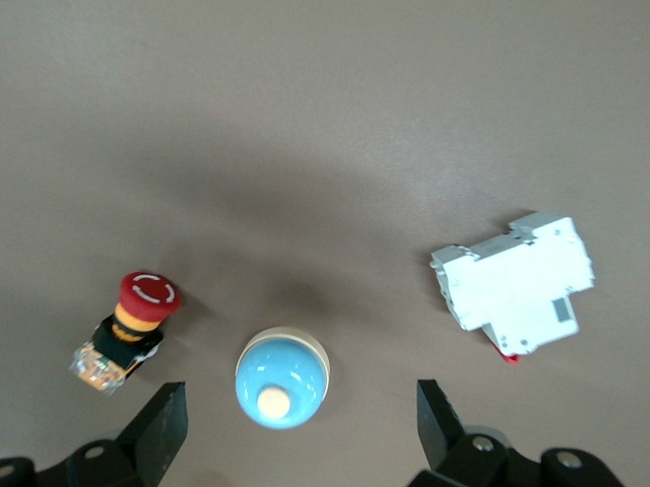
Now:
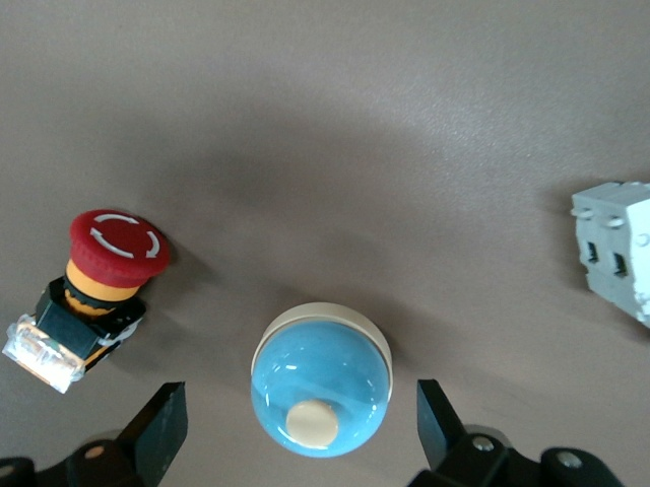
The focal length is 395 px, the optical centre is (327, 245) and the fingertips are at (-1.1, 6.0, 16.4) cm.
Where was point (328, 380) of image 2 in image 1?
[284, 376]
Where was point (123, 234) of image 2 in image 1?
[152, 287]
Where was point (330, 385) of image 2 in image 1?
[286, 379]
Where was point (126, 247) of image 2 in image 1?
[154, 295]
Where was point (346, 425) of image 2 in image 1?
[296, 405]
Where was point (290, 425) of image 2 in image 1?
[260, 406]
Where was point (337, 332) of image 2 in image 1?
[290, 345]
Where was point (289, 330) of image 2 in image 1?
[260, 345]
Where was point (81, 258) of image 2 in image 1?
[126, 303]
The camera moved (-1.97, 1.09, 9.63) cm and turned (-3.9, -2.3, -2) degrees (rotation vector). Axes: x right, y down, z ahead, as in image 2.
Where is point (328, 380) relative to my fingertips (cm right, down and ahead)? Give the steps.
In image 1: (284, 376)
Lens distortion: small
Without the rotation = (284, 376) rotated by (3.9, 2.3, 2) degrees = (297, 345)
Shift in y = 345 - 380 = -35 px
Pixels from centre = 345 - 245 = 100 px
Depth = (focal length * move down - pixels from centre * move ahead) / shift = (395 * 1.09 - 100 * 9.63) / (-35) = (430.55 - 963) / (-35) = -532.45 / (-35) = 15.2 cm
Right of the camera = (x - centre x) * depth / focal length = (328 - 327) * 15.2 / 395 = 0.0 cm
Down from the camera = (y - centre y) * depth / focal length = (380 - 245) * 15.2 / 395 = 5.2 cm
Offset = (right, down, depth) - fingertips = (0.0, 5.2, 15.2) - (-1.1, 6.0, 16.4) = (1.1, -0.8, -1.2) cm
Would closing now pinch that exact spot? yes
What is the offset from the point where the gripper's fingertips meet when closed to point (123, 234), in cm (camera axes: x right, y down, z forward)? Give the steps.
In image 1: (152, 287)
Lens distortion: small
Without the rotation = (152, 287) rotated by (3.9, 2.3, 2) degrees = (170, 254)
Shift in x = 170 - 123 = 47 px
Pixels from centre = 170 - 327 = -157 px
Depth = (focal length * move right - pixels from centre * move ahead) / shift = (395 * (-1.97) - (-157) * 9.63) / 47 = (-778.15 - (-1511.91)) / 47 = 733.76 / 47 = 15.6 cm
Right of the camera = (x - centre x) * depth / focal length = (123 - 327) * 15.6 / 395 = -8.1 cm
Down from the camera = (y - centre y) * depth / focal length = (234 - 245) * 15.6 / 395 = -0.4 cm
Offset = (right, down, depth) - fingertips = (-8.1, -0.4, 15.6) - (-1.1, 6.0, 16.4) = (-7.0, -6.4, -0.8) cm
Would closing now pinch that exact spot? no
